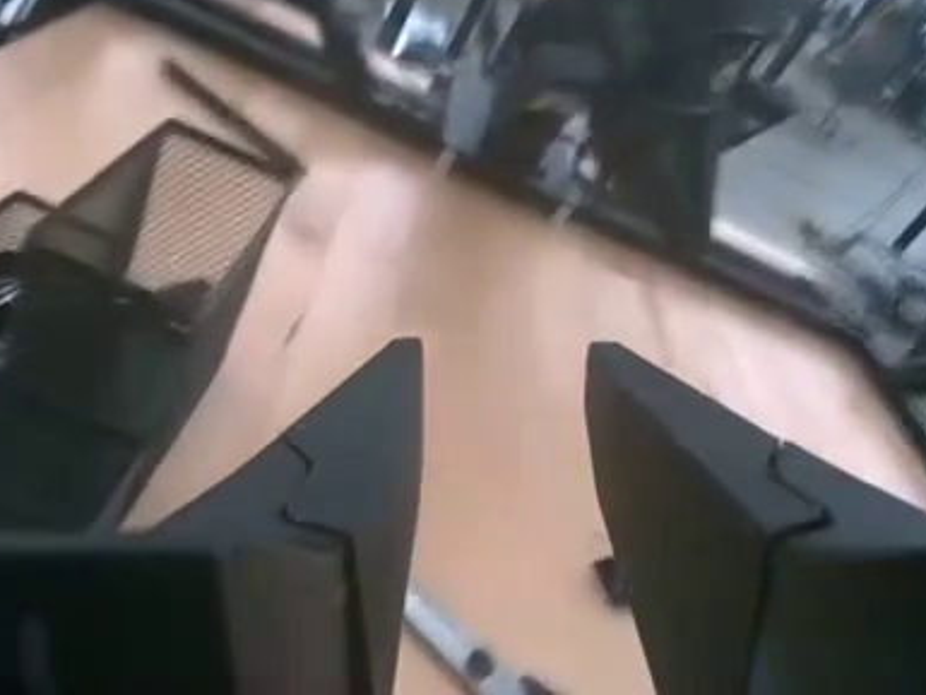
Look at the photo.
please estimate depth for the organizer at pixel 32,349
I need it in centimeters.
24.0
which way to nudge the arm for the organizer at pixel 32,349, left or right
left
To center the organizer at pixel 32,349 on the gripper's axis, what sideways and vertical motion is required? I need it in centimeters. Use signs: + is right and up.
-13.8, -5.6
